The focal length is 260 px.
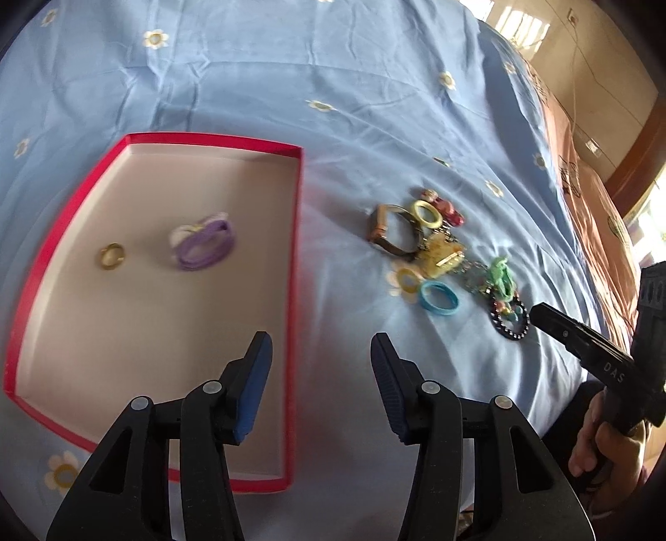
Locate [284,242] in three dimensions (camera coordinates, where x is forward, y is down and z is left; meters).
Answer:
(0.205, -0.025, 0.029)

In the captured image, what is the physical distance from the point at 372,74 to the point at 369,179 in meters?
0.299

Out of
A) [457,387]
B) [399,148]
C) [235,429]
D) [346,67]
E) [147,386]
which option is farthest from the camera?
[346,67]

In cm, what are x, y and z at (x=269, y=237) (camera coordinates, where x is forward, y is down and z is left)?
(20.5, -2.9, 4.2)

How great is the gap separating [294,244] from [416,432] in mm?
140

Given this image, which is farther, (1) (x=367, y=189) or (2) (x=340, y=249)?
(1) (x=367, y=189)

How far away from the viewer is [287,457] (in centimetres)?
11.0

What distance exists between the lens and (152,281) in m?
0.159

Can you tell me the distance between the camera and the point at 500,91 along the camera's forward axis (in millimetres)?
430

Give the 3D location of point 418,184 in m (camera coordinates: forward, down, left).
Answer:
(0.289, -0.111, -0.121)

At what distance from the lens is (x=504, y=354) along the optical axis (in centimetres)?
18.9

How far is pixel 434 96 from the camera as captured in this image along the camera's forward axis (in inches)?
16.49

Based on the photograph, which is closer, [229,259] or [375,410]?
[375,410]

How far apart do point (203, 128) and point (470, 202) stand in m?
0.367

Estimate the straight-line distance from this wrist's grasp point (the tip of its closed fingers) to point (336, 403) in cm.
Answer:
4.8

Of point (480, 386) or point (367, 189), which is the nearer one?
point (480, 386)

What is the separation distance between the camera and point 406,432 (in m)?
0.065

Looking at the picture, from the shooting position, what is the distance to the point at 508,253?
0.925 ft

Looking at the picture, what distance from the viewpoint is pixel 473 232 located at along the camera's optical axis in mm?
278

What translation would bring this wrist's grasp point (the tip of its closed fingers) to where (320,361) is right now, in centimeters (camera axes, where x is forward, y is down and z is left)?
(2.8, 2.1, 0.0)

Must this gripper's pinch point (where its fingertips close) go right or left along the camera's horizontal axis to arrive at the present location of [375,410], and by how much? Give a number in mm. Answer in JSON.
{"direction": "right", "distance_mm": 35}

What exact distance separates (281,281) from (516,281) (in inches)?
10.99

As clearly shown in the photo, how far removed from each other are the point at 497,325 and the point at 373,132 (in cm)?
29.8

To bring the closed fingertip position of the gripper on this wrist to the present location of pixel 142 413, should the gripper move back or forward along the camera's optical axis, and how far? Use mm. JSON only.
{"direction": "back", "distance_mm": 72}

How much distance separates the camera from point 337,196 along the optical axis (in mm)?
252

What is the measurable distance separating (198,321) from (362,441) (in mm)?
131

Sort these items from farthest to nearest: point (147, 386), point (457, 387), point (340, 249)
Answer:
1. point (340, 249)
2. point (457, 387)
3. point (147, 386)
